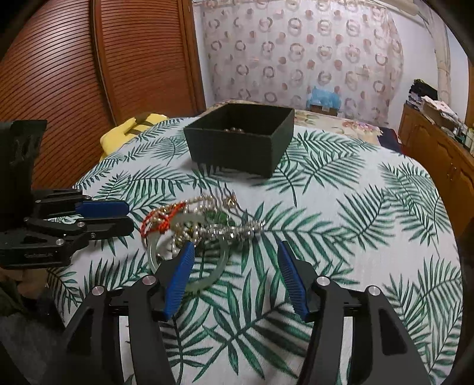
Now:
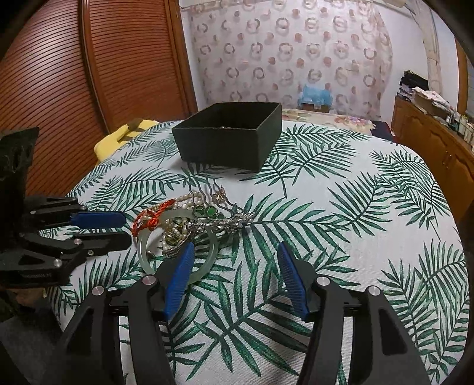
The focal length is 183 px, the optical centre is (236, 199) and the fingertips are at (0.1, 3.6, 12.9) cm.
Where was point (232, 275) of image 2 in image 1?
[241, 282]
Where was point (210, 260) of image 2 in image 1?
[221, 266]
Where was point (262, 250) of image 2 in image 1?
[271, 259]
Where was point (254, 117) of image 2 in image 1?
[266, 121]
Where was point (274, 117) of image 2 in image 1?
[287, 123]
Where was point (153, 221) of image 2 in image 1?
[164, 225]
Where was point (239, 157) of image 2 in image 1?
[251, 162]
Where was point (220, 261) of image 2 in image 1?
[230, 268]
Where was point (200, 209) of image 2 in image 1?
[211, 214]
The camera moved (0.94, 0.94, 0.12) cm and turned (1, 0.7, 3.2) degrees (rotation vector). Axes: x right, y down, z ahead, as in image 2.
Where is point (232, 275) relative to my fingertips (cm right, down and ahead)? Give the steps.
Same point in image 1: (241, 282)
Lens distortion: small
Corrected for the turn = (241, 282) rotated by (-1, -0.7, -3.2) degrees = (244, 285)
Disparity in x = 244 − 232 = 12 px
Pixels from centre = 244 − 236 = 8 px
Depth = (focal length × move right − pixels from centre × move ahead) ÷ disparity = (183 × 0.94 − 8 × 0.12) ÷ 12 = (172.02 − 0.96) ÷ 12 = 171.06 ÷ 12 = 14.3 cm
Right of the camera ≈ -0.3 cm
Down from the camera ≈ 6.3 cm
From the fingertips = (right, down, depth) − fingertips = (-0.3, 6.3, 14.3) − (0.1, 3.6, 12.9) = (-0.4, 2.7, 1.4) cm
Between the fingers? no
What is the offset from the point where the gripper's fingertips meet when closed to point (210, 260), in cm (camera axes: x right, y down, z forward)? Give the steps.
Same point in image 1: (221, 266)
Lens distortion: small
Corrected for the turn = (221, 266) rotated by (-1, -0.7, -3.2) degrees = (223, 271)
Disparity in x = 223 − 210 = 13 px
Pixels from centre = 223 − 236 = -13 px
Depth = (focal length × move right − pixels from centre × move ahead) ÷ disparity = (183 × 0.94 − (-13) × 0.12) ÷ 13 = (172.02 − (-1.56)) ÷ 13 = 173.58 ÷ 13 = 13.4 cm
Right of the camera ≈ -1.9 cm
Down from the camera ≈ 4.7 cm
From the fingertips = (right, down, depth) − fingertips = (-1.9, 4.7, 13.4) − (0.1, 3.6, 12.9) = (-2.0, 1.1, 0.5) cm
Between the fingers? maybe
